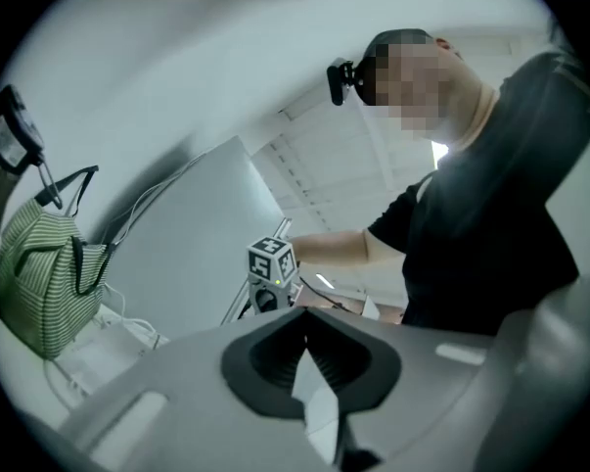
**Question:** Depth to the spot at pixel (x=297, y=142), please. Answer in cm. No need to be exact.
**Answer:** It's 173 cm away.

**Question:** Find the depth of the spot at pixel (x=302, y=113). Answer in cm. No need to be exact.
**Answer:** The spot at pixel (x=302, y=113) sits about 138 cm away.

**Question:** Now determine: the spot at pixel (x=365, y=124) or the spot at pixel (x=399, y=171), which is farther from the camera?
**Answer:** The spot at pixel (x=399, y=171).

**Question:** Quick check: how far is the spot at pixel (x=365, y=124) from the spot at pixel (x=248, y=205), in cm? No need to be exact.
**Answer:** 151 cm or so.

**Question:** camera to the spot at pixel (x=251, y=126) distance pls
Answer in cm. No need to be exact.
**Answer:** 114 cm, roughly.

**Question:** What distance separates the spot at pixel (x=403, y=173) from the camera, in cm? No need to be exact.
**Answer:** It's roughly 142 cm from the lens.

